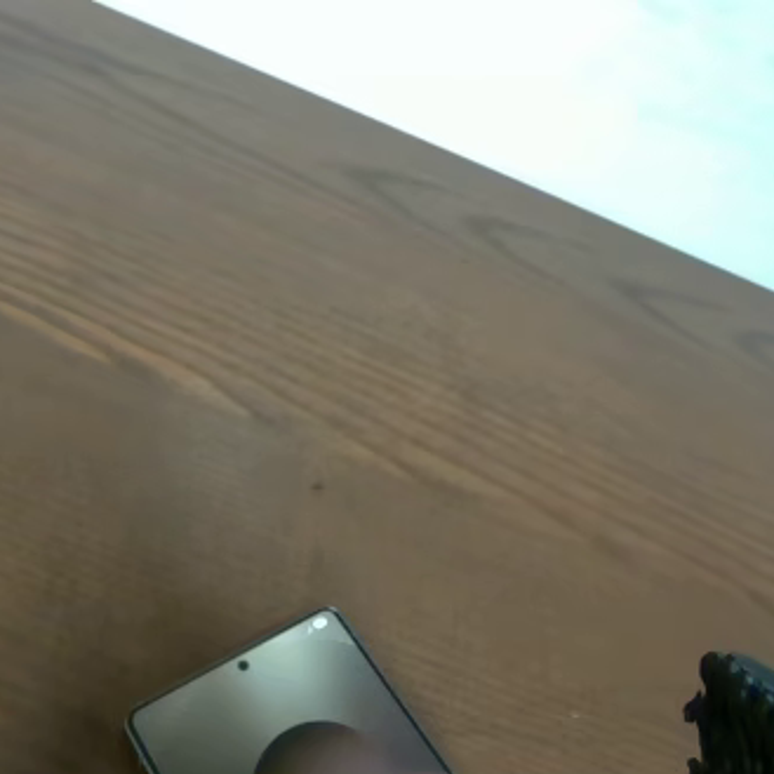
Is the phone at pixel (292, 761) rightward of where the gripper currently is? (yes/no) No.
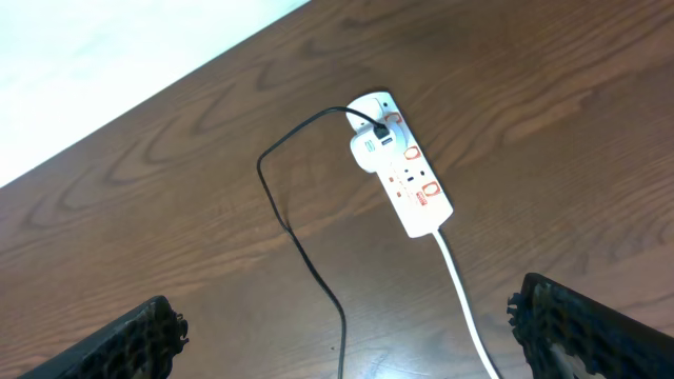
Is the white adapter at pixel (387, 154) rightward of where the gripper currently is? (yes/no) Yes.
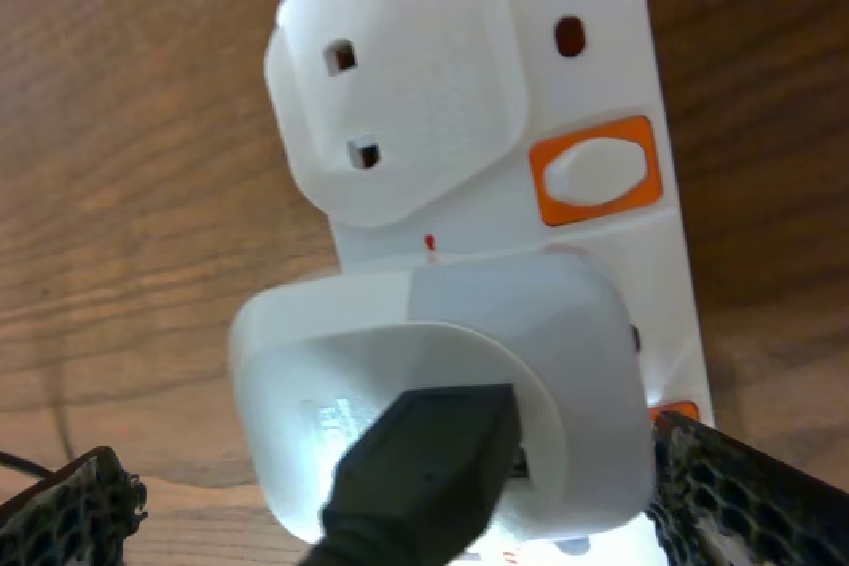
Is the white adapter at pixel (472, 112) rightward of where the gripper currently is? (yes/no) Yes.
